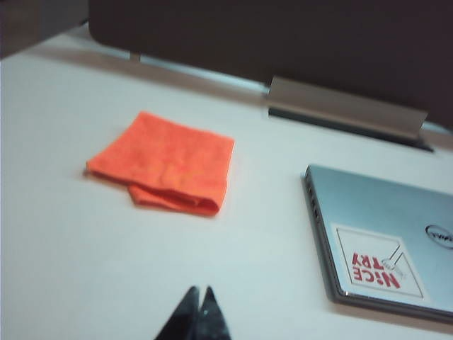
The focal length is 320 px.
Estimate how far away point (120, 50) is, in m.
0.775
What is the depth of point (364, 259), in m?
0.349
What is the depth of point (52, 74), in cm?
59.9
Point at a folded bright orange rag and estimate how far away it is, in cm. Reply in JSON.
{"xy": [163, 163], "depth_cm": 42.2}
